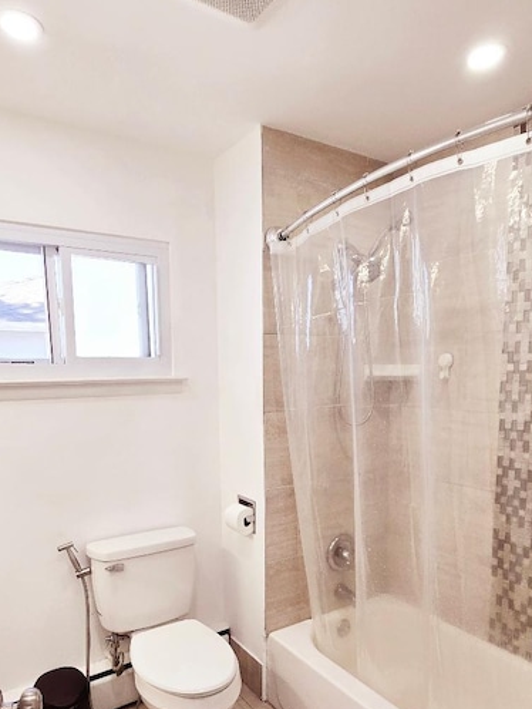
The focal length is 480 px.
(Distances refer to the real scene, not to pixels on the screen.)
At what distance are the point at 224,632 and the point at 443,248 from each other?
1901 mm

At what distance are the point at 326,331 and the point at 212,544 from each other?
1.12 metres

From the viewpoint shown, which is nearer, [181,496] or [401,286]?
[401,286]

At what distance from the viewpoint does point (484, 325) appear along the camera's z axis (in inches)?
58.5

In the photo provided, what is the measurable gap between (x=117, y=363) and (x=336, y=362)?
0.90m

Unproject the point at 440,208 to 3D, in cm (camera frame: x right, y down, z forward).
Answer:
(50, -40, 151)

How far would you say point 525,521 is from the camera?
155cm

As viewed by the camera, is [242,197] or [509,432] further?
[242,197]

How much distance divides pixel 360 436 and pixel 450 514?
0.40 meters

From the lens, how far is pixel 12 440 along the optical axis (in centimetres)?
174

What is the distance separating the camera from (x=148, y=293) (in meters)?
2.15

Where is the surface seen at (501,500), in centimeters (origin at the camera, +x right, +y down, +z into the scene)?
(79, 50, 159)

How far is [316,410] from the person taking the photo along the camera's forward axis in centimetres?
189

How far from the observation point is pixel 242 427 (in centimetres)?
208

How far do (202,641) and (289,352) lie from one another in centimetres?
116

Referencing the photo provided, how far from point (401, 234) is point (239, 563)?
4.89 ft

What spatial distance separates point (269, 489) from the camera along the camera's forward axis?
1.95 metres

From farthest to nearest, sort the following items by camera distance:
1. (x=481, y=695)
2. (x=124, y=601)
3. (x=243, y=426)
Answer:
(x=243, y=426)
(x=124, y=601)
(x=481, y=695)

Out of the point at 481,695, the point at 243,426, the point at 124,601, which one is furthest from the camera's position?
the point at 243,426

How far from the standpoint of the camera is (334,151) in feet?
7.33

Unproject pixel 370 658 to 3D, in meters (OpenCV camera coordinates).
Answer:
(0.39, 1.14, 1.66)

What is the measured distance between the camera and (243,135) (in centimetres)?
210

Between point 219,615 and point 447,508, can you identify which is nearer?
point 447,508
